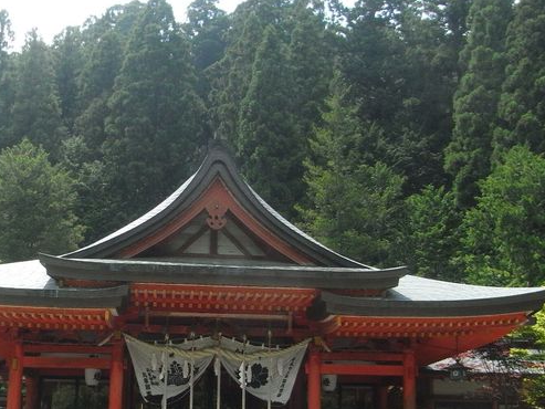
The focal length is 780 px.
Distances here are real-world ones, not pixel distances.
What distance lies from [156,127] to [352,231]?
16131 mm

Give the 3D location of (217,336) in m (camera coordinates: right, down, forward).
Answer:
(-1.15, 2.74, 16.08)

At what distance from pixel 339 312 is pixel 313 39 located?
3908 cm

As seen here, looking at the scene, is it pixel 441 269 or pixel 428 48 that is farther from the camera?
pixel 428 48

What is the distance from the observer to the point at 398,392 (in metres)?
20.1

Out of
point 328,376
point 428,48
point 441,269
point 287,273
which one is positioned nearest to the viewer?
point 287,273

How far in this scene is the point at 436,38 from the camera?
187 feet

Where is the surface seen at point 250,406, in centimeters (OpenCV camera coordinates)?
(-51, 471, 1802)

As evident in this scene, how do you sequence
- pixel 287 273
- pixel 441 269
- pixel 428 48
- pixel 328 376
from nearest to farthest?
pixel 287 273 → pixel 328 376 → pixel 441 269 → pixel 428 48

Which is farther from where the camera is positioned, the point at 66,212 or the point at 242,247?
the point at 66,212

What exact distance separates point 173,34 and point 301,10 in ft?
29.1

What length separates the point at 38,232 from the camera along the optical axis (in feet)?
142

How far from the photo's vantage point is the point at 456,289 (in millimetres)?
17564

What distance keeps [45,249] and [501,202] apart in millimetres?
23818

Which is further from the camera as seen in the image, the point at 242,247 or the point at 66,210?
the point at 66,210

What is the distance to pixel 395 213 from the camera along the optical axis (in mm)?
44271

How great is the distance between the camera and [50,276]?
51.5 feet

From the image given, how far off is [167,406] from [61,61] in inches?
1956

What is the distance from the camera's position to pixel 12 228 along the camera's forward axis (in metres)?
43.0

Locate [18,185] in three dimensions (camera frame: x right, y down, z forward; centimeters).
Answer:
(-1452, -112, 4405)

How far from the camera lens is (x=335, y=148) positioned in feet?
145

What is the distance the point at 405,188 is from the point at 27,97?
87.2 feet

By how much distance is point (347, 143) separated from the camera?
149 feet
